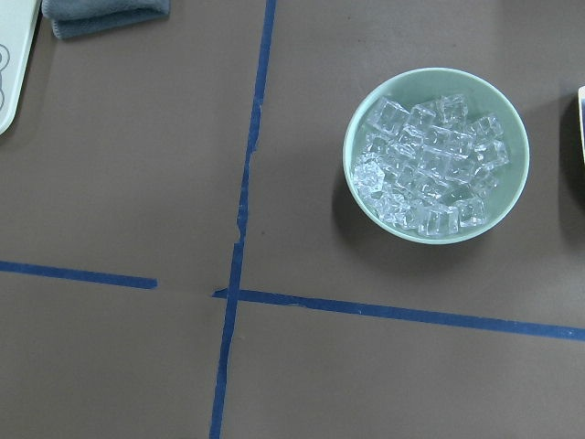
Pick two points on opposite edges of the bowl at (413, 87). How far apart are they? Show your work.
Physical span: about 13.7 cm
Edges: (343, 155), (528, 155)
Span in pixels = 528 - 343 = 185 px
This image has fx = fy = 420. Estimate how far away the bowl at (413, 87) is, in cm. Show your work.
Distance from the camera = focal length * physical span / span in pixels = 420 * 13.7 / 185 = 31.1 cm
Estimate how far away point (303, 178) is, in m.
0.386
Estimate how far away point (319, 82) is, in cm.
39.5
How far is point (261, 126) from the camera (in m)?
0.397
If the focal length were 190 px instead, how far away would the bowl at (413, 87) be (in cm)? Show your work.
Distance from the camera = focal length * physical span / span in pixels = 190 * 13.7 / 185 = 14.1 cm
